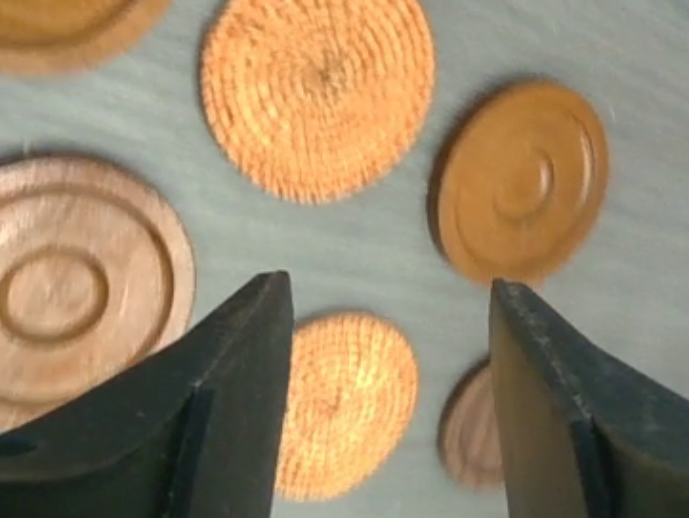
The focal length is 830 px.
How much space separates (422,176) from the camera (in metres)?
0.393

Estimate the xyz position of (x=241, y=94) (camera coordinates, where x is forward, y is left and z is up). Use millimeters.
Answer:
(331, 41, 66)

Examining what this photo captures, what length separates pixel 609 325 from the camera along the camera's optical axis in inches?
19.64

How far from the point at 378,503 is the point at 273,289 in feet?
1.148

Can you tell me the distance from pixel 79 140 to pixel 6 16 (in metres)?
0.053

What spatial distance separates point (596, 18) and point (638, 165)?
97mm

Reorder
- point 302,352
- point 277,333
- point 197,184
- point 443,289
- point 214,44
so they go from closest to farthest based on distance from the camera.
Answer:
point 277,333 → point 214,44 → point 197,184 → point 302,352 → point 443,289

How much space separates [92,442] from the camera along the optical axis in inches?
2.90

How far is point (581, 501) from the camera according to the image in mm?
72

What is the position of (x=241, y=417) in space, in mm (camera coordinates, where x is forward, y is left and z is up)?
(105, 12, -19)

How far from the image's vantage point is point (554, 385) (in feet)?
0.293

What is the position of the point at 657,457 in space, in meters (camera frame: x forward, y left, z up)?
(0.063, -0.024, -0.015)

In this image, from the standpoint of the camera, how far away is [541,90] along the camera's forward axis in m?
0.396

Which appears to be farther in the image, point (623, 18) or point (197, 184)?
point (623, 18)

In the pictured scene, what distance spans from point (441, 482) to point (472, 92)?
0.731 feet

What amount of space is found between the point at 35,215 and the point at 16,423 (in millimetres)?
84

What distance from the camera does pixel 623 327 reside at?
50.5 centimetres

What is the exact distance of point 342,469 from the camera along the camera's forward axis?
43.0cm

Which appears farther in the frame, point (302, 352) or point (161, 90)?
point (302, 352)

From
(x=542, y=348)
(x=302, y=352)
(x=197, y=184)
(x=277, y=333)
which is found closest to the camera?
(x=542, y=348)

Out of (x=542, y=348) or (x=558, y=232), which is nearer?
(x=542, y=348)

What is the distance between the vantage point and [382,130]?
1.210 ft

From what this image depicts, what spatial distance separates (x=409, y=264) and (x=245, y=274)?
0.086 metres
